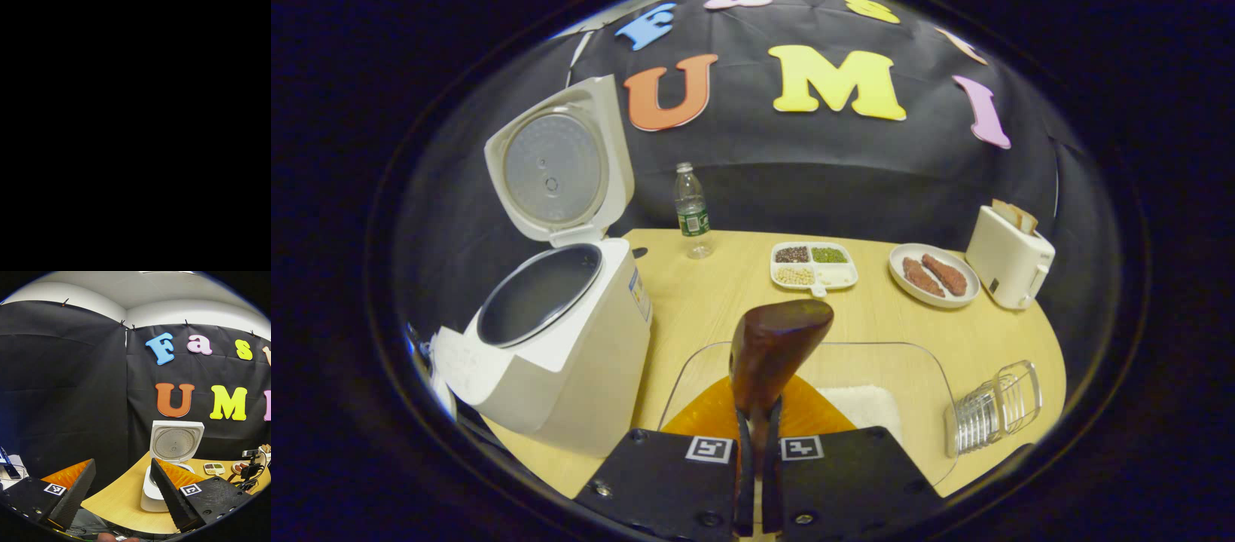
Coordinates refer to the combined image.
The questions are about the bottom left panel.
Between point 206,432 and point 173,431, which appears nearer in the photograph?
point 173,431

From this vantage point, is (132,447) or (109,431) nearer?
(109,431)

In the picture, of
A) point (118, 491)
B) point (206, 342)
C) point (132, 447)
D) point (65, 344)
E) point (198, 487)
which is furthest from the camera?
point (132, 447)

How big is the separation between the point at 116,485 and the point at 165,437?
0.362m

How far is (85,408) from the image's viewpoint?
0.727m

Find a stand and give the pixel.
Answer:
[250, 465]

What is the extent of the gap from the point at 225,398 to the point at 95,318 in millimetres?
1224

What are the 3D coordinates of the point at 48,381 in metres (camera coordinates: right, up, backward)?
(-0.471, 0.156, -0.521)

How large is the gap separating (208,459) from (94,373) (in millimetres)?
1145

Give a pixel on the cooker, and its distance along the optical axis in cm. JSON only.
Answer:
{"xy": [151, 493], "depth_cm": 26.5}

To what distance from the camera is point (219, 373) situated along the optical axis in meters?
0.733

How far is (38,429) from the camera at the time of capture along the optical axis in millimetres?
487

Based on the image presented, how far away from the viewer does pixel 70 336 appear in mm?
556

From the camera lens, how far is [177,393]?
0.895m

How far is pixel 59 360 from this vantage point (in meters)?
0.545

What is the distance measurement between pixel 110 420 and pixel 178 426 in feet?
1.893

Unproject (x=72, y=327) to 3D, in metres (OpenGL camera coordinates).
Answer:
(-0.403, 0.593, -0.543)

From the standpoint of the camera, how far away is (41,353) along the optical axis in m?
0.442

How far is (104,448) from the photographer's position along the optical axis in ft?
2.782
